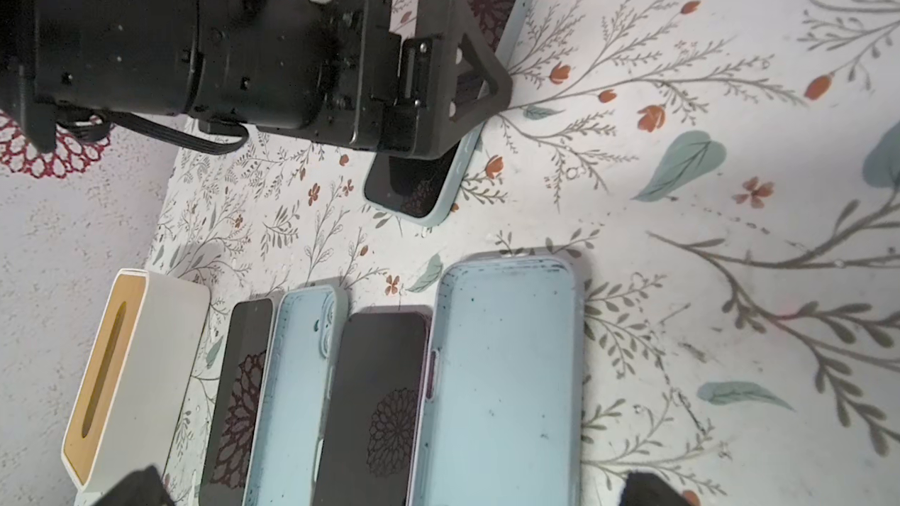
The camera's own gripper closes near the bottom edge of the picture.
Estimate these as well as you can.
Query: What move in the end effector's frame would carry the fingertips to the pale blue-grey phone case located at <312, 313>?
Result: Left 6.0 cm, down 10.9 cm, forward 21.2 cm
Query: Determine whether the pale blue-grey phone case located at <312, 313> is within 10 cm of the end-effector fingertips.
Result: No
